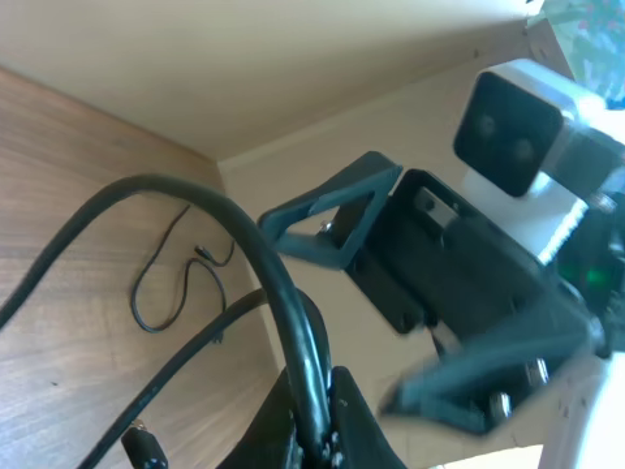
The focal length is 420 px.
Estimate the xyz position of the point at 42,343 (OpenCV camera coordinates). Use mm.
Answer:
(-276, 111, 433)

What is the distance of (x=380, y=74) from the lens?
83.0 cm

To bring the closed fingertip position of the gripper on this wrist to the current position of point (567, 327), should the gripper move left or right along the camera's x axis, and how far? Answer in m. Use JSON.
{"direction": "right", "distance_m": 0.088}

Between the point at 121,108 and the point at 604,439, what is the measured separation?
710 millimetres

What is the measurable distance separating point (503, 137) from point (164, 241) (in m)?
0.62

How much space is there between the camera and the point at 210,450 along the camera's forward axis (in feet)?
2.07

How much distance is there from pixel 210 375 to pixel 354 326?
0.34 m

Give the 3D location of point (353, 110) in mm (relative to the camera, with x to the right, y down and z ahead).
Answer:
(92, -277, 939)

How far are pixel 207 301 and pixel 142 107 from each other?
34.6 centimetres

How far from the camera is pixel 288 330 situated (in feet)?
0.24

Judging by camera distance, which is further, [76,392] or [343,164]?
[343,164]

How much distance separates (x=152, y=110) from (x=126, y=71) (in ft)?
0.39

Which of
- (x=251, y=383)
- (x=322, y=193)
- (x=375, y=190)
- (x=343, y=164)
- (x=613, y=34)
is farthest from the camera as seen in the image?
(x=613, y=34)

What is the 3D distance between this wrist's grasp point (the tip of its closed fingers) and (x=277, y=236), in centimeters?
9.3

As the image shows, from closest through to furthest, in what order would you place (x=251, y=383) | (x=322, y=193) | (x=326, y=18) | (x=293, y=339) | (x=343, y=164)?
(x=293, y=339) → (x=322, y=193) → (x=326, y=18) → (x=251, y=383) → (x=343, y=164)

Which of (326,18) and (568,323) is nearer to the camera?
(568,323)

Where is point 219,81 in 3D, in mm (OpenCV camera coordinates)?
(-149, -245, 677)

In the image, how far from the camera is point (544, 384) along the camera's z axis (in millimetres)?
159

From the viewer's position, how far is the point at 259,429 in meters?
0.06

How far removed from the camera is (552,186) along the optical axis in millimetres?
167

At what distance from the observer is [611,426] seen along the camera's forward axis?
0.830ft

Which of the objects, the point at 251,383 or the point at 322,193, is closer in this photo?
the point at 322,193

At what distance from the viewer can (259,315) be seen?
961 mm

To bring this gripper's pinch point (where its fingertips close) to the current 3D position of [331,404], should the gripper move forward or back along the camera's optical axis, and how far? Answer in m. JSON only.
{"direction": "back", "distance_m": 0.023}

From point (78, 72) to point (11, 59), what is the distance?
0.07 metres

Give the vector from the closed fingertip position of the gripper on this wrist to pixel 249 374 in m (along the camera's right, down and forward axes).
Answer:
(-0.123, 0.239, 0.728)

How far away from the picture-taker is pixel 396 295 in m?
0.21
